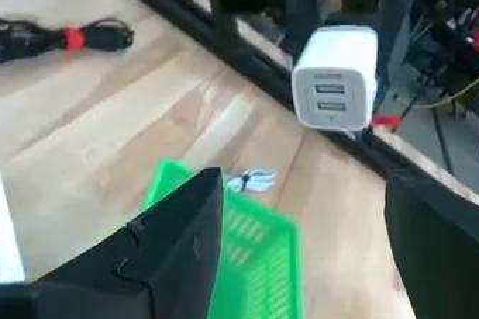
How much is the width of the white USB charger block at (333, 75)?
approximately 0.03 m

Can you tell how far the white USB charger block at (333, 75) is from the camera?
approximately 0.18 m

